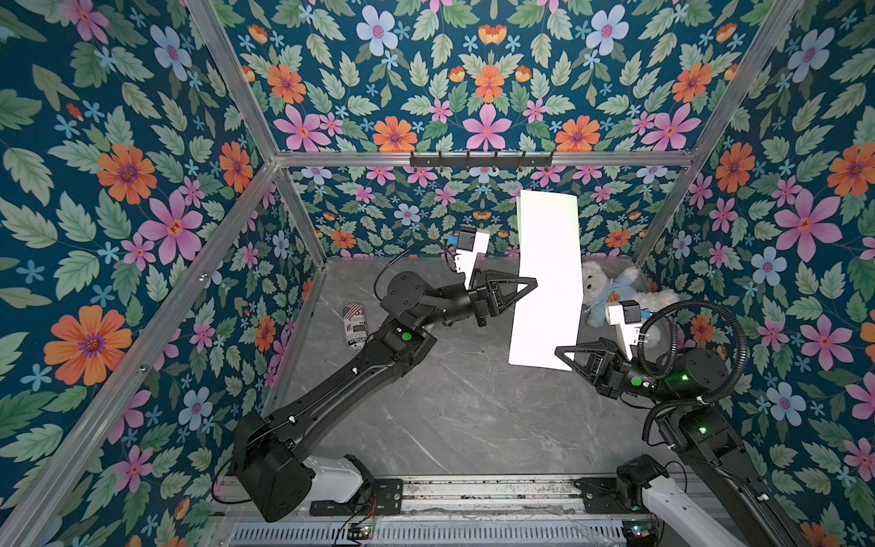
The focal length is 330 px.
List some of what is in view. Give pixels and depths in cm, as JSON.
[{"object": "black hook rail", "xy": [440, 161], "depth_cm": 94.1}]
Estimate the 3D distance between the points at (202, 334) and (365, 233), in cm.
58.2
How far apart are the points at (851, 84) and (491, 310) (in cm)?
75.4
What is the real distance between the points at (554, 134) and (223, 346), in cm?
99.8
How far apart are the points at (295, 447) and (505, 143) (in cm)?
86.2
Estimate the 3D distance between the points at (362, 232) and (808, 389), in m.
1.223
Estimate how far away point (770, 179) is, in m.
0.738
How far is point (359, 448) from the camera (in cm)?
82.7
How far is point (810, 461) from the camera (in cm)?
66.1
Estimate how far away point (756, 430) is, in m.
0.782
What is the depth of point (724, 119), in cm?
84.6
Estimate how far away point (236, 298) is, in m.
0.836
